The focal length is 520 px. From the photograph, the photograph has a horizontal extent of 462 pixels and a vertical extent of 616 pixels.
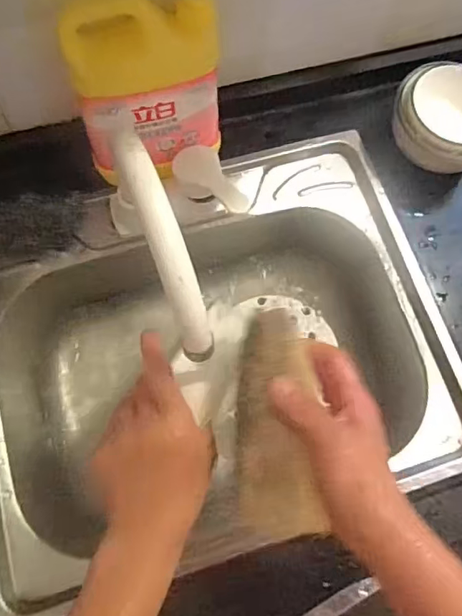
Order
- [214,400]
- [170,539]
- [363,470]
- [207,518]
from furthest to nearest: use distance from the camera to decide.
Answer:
[207,518]
[214,400]
[170,539]
[363,470]

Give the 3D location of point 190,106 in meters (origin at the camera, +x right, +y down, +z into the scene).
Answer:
(-0.042, -0.208, 0.511)

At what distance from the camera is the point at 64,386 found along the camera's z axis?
70.9cm

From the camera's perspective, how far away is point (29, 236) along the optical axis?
57.3 centimetres

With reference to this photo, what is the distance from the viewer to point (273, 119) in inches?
26.08

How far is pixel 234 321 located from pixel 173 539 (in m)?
0.189

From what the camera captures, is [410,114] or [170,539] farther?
[410,114]

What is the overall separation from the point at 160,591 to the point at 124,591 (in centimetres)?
2.7

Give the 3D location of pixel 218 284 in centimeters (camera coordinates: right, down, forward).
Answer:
(-1.8, -3.7, 74.3)

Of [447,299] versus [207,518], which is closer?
[207,518]

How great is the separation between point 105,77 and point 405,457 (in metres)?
0.503

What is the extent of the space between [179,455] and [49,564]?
249mm

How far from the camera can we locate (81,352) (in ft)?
2.350

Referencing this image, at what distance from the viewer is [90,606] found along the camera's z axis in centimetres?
36.0

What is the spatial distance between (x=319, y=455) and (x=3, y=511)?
34.5 centimetres

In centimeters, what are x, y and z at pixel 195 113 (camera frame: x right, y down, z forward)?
(-3.7, -20.5, 52.4)

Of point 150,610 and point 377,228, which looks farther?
point 377,228

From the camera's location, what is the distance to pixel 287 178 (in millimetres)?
635

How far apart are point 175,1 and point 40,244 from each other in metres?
0.300

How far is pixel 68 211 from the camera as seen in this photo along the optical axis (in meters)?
0.576

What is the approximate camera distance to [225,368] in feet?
1.495

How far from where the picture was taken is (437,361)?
0.596 m

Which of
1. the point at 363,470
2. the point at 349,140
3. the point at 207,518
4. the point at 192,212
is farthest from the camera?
the point at 349,140
